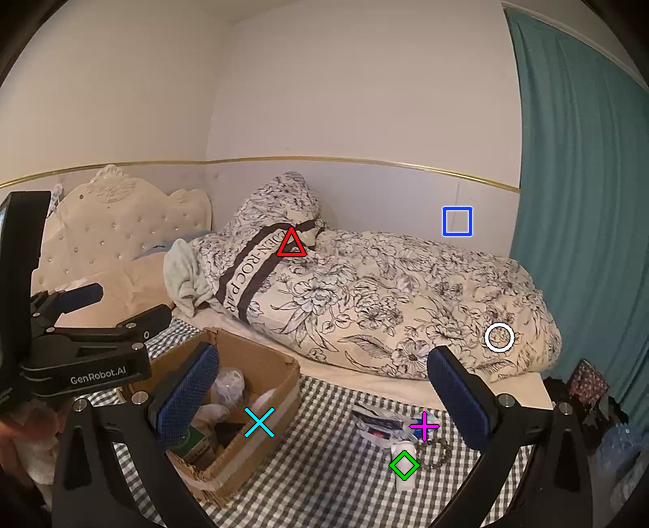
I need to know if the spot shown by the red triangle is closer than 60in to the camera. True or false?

true

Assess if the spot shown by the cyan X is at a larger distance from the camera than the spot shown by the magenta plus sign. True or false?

false

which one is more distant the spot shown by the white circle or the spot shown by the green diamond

the spot shown by the white circle

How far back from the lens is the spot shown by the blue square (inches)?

42.8in

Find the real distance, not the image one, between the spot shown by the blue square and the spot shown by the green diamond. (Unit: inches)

42.9in

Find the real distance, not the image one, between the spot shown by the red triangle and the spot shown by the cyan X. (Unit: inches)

22.9in

